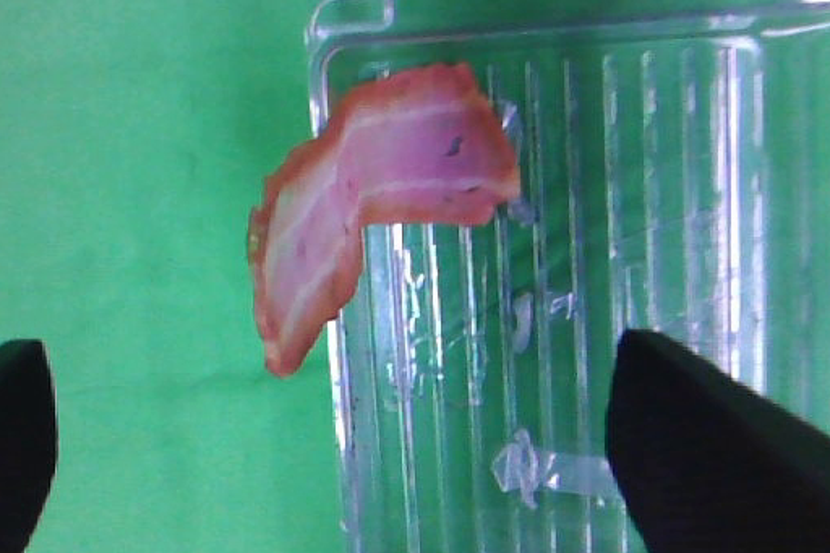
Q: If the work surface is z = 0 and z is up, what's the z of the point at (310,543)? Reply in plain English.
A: Measured up from the work surface, the point at (310,543) is at 0 mm.
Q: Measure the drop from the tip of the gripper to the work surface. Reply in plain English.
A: The fingertips are 130 mm off the work surface.
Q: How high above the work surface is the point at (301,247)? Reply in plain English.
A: Measured up from the work surface, the point at (301,247) is at 78 mm.
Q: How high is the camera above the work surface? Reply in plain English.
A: The camera is 244 mm above the work surface.
